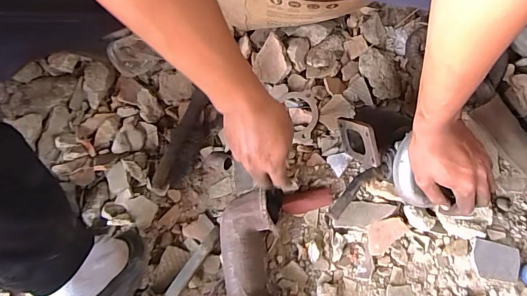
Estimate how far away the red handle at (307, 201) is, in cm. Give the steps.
Edge pixels: (281, 206), (333, 197)
Physical size ≈ 8.9 cm
Apparent size = √((333 − 281)² + (206 − 197)²) = 53 px
Focal length ≈ 370 px
Distance from the camera = focal length × physical size ÷ apparent size = 370 × 8.9 ÷ 53 = 62.1 cm
